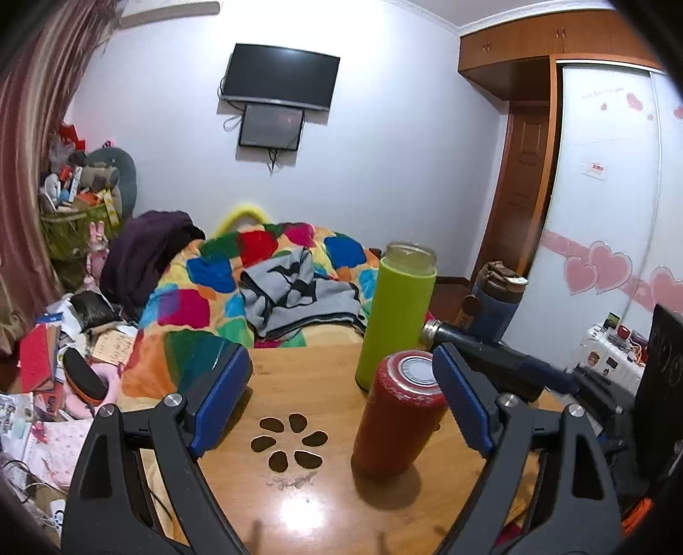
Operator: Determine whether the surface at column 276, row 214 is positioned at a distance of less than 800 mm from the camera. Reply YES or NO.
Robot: NO
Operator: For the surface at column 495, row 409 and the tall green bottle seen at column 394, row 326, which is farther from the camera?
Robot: the tall green bottle seen at column 394, row 326
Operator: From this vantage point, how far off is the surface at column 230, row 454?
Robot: 195 mm
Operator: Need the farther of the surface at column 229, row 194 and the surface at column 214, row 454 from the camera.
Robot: the surface at column 229, row 194
